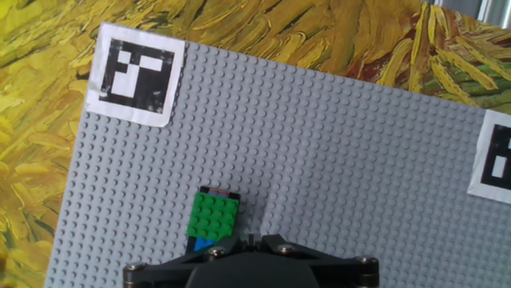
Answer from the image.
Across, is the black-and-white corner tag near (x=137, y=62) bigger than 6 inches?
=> no
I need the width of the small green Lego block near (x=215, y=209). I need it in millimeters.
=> 33 millimeters
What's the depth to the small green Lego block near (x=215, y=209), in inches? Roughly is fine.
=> 10 inches
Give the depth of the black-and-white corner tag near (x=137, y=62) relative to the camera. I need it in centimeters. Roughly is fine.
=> 28 centimeters
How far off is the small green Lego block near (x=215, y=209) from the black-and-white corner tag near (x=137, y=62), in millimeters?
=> 130 millimeters
